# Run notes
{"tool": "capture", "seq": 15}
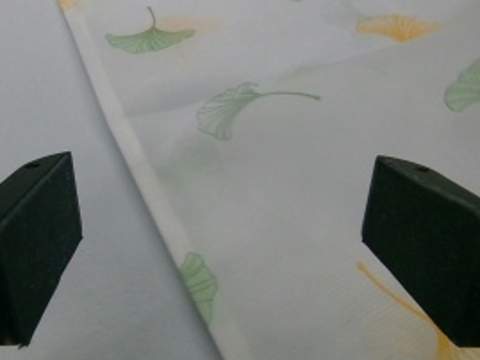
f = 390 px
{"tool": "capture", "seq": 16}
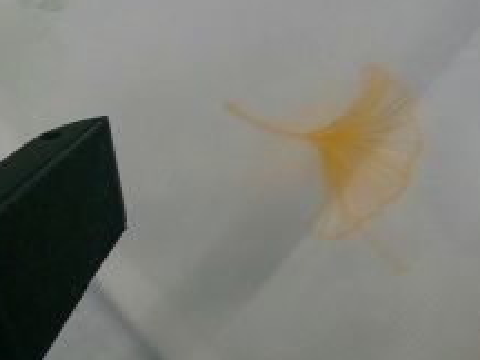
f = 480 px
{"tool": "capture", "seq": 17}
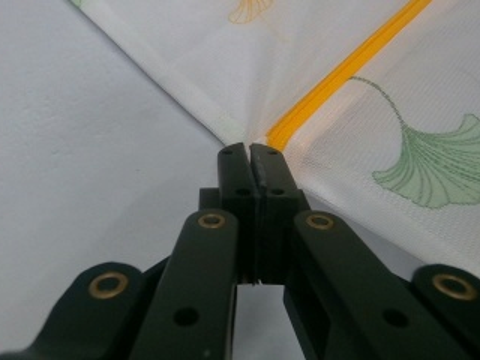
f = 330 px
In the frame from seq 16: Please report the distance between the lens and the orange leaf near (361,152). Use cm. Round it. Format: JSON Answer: {"result_cm": 15}
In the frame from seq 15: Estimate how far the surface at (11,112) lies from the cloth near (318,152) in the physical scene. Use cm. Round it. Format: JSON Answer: {"result_cm": 17}
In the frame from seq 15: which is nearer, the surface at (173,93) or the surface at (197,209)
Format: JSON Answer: {"result": "surface at (197,209)"}
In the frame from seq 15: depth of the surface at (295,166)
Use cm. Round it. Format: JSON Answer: {"result_cm": 20}
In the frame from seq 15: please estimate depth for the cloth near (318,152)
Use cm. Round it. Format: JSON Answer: {"result_cm": 20}
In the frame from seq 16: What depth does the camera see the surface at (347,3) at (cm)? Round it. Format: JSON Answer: {"result_cm": 17}
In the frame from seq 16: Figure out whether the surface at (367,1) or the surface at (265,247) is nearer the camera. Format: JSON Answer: {"result": "surface at (265,247)"}
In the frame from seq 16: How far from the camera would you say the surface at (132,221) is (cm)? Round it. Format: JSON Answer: {"result_cm": 15}
